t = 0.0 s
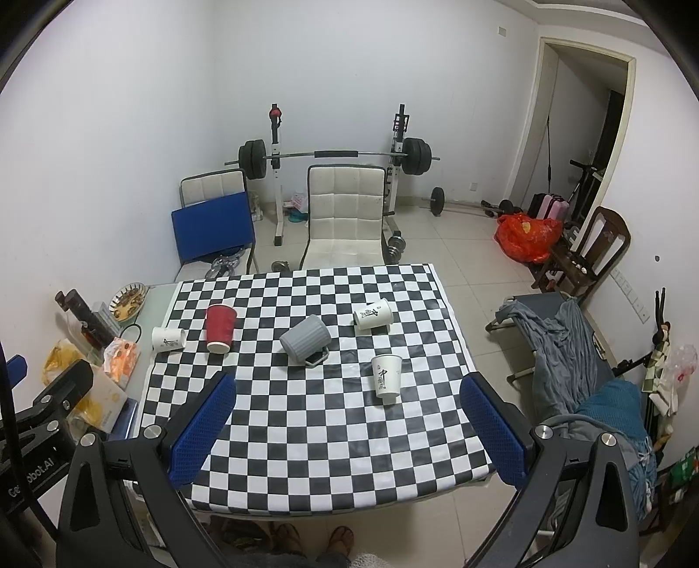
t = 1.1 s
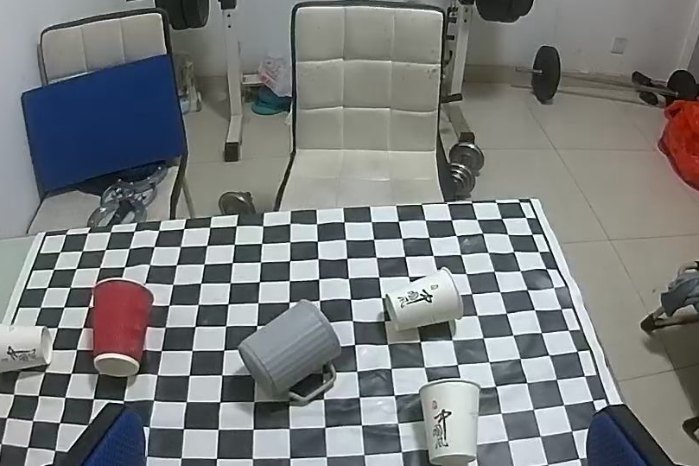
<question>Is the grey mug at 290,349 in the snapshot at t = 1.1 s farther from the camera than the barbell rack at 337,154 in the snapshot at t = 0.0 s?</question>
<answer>Nope</answer>
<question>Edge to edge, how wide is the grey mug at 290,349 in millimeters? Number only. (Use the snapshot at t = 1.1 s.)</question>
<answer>115</answer>
